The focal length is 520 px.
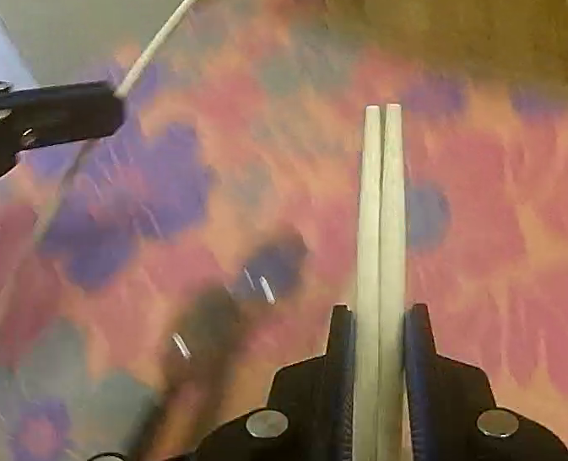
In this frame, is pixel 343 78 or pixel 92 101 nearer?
pixel 92 101

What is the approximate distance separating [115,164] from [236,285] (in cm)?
13.0

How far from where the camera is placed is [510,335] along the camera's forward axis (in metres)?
0.200

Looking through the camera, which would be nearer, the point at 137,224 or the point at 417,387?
the point at 417,387

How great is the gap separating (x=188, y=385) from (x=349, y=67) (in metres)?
0.207

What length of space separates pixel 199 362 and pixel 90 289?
85mm

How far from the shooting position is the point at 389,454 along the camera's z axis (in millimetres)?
117

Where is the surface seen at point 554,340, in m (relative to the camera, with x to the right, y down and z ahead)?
(0.111, 0.048, 0.192)

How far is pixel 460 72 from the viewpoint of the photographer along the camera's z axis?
0.915 ft

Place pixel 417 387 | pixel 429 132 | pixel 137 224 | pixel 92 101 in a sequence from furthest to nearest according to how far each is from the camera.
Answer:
1. pixel 137 224
2. pixel 429 132
3. pixel 92 101
4. pixel 417 387

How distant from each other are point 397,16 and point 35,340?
0.279 m

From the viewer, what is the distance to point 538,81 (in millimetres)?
248

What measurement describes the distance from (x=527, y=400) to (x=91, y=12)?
25.80 inches

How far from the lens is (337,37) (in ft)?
1.067

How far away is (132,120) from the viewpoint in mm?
340

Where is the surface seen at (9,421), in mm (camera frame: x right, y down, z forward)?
(-159, 107, 249)

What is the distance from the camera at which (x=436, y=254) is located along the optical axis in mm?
229

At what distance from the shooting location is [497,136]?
252mm

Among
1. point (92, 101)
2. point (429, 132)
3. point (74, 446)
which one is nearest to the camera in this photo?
point (92, 101)

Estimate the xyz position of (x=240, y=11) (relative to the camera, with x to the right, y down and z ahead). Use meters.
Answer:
(-0.038, -0.166, 0.372)

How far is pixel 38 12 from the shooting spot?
0.546 metres

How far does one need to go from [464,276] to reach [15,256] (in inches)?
10.74

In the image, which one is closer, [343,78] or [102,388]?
[102,388]
